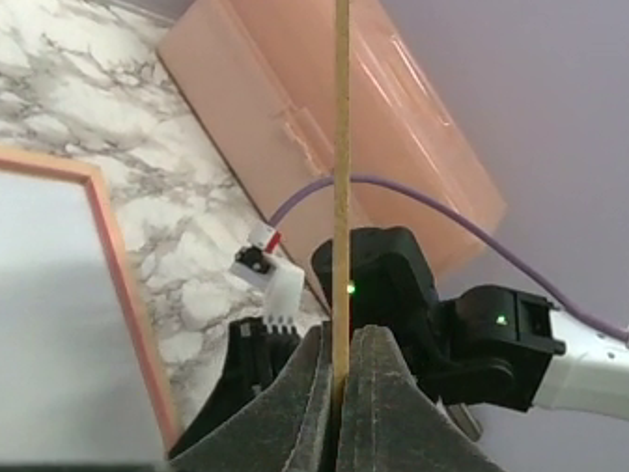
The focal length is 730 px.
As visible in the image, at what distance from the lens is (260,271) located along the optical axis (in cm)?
56.5

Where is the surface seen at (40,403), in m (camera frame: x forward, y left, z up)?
(0.526, 0.191, -0.118)

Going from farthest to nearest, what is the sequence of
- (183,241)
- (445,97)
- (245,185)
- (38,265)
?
(445,97) > (245,185) > (183,241) > (38,265)

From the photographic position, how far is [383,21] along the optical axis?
2.942 ft

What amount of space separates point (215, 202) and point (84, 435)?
336 mm

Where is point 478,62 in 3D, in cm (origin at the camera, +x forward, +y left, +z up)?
(100.0, -22.8, 24.0)

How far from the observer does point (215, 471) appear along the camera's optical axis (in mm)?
76

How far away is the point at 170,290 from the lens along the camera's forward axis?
689 mm

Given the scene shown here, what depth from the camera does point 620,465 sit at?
2.968ft

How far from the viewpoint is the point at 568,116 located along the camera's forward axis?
0.938m

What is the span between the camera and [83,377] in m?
0.564

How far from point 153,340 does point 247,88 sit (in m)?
0.315

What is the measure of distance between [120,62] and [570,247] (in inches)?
23.42

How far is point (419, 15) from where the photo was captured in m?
1.043

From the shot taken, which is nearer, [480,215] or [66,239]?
[66,239]

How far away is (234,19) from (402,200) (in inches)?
10.49

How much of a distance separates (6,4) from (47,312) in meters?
0.323

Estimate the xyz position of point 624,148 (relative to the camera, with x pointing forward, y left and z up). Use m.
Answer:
(0.900, -0.395, 0.112)

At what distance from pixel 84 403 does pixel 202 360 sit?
13.8 centimetres

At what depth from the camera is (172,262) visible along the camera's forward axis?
712 mm

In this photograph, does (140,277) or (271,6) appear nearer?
(140,277)

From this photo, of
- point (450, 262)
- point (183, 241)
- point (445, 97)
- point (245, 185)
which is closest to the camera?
point (183, 241)

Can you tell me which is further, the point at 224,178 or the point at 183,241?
the point at 224,178
